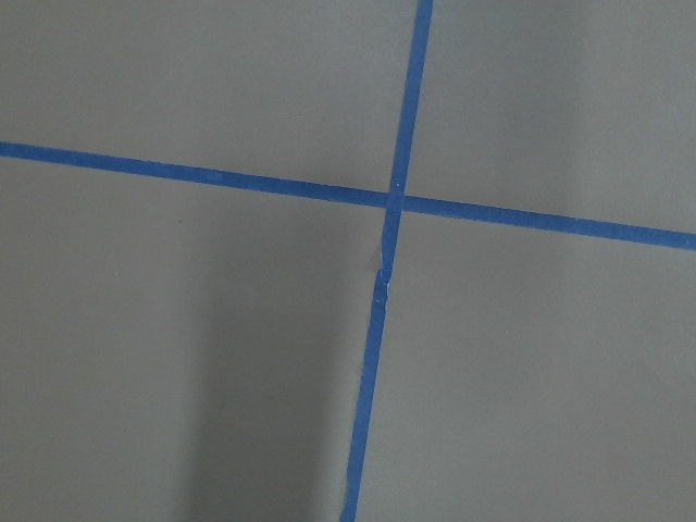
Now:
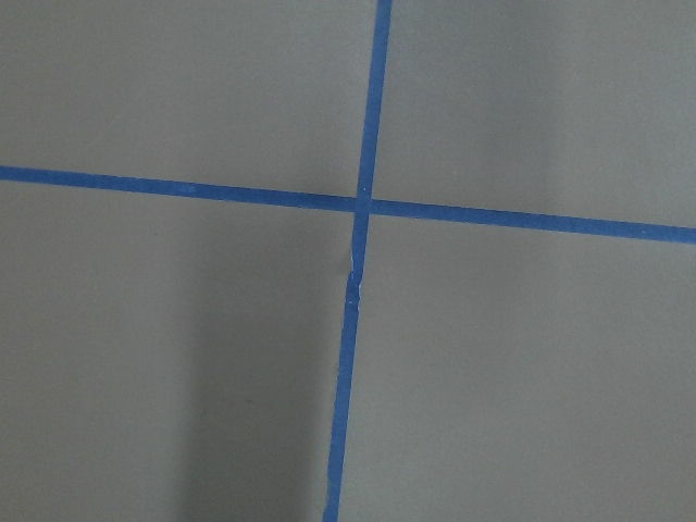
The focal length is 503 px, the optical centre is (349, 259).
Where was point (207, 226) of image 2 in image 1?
[233, 216]
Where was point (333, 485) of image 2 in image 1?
[351, 487]
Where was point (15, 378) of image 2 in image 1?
[31, 363]
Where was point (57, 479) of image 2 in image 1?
[70, 467]
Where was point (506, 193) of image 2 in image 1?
[544, 194]
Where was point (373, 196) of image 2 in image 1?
[407, 192]
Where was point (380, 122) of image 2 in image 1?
[416, 115]
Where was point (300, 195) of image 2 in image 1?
[331, 188]
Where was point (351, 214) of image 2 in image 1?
[383, 210]
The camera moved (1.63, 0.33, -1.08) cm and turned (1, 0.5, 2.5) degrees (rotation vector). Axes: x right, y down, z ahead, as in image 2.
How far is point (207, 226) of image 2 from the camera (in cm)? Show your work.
Same point in image 1: (233, 216)
Lens distortion: small
With the camera's turn undone = (233, 216) rotated by (-1, -0.5, -2.5) degrees = (227, 230)
Shift in x = 227 - 207 = 20 px
Pixels from centre = 227 - 349 = -122 px
Depth = (focal length * move right - pixels from centre * move ahead) / shift = (503 * 1.63 - (-122) * (-1.08)) / 20 = (819.89 - 131.76) / 20 = 688.13 / 20 = 34.4 cm
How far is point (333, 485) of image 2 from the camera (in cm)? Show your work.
Same point in image 1: (351, 487)
Lens distortion: small
With the camera's turn undone = (351, 487) rotated by (-1, -0.5, -2.5) degrees = (357, 497)
Shift in x = 357 - 333 = 24 px
Pixels from centre = 357 - 349 = 8 px
Depth = (focal length * move right - pixels from centre * move ahead) / shift = (503 * 1.63 - 8 * (-1.08)) / 24 = (819.89 - (-8.64)) / 24 = 828.53 / 24 = 34.5 cm
